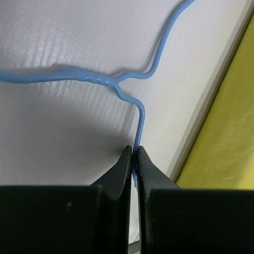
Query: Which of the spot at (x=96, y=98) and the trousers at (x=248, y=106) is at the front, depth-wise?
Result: the spot at (x=96, y=98)
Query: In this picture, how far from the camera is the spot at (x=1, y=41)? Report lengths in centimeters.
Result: 8.1 cm
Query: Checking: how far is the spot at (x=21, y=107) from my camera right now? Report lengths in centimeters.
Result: 9.4 cm
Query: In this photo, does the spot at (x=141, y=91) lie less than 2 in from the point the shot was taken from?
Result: no
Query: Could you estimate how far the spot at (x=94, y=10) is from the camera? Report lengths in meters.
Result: 0.098 m
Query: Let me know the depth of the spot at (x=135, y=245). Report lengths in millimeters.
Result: 204 mm
